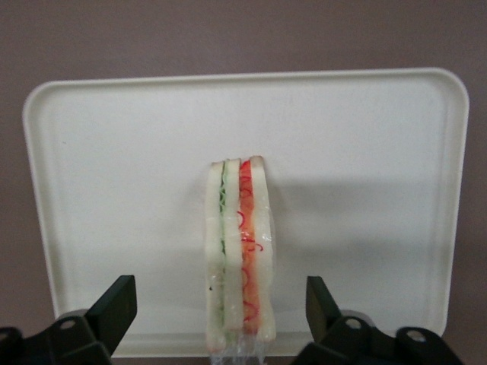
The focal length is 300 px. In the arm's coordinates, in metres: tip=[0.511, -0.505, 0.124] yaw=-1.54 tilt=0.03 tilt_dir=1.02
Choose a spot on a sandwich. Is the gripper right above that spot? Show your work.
Sandwich: at (240, 252)
Going straight down, the gripper lands at: (230, 246)
Gap right in the picture ~ 0.007 m
Gap up in the picture ~ -0.004 m
Picture right, in the arm's axes = (cos(yaw), sin(yaw)) = (cos(-1.54), sin(-1.54)) = (0.031, -1.000)
Picture up, in the arm's axes = (-sin(yaw), cos(yaw)) = (1.000, 0.031)
Move = gap right * picture right + gap up * picture up = 0.007 * (0.031, -1.000) + (-0.004) * (1.000, 0.031) = (-0.004, -0.007) m
Goal = tip + move = (0.511, -0.505) + (-0.004, -0.007) = (0.507, -0.512) m
Distance to move = sqrt((-0.004)**2 + (-0.007)**2) = 0.008 m
Lined up (within 0.02 m)? 0.008 < 0.02, so yes
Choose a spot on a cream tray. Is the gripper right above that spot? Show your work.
Cream tray: at (114, 160)
Going straight down, the gripper lands at: (230, 246)
Gap right in the picture ~ -0.108 m
Gap up in the picture ~ 0.061 m
Picture right, in the arm's axes = (cos(yaw), sin(yaw)) = (cos(-1.54), sin(-1.54)) = (0.031, -1.000)
Picture up, in the arm's axes = (-sin(yaw), cos(yaw)) = (1.000, 0.031)
Move = gap right * picture right + gap up * picture up = -0.108 * (0.031, -1.000) + 0.061 * (1.000, 0.031) = (0.058, 0.110) m
Goal = tip + move = (0.511, -0.505) + (0.058, 0.110) = (0.569, -0.395) m
Distance to move = sqrt(0.058**2 + 0.110**2) = 0.124 m
Lined up (within 0.02 m)? 0.124 >= 0.02, so no
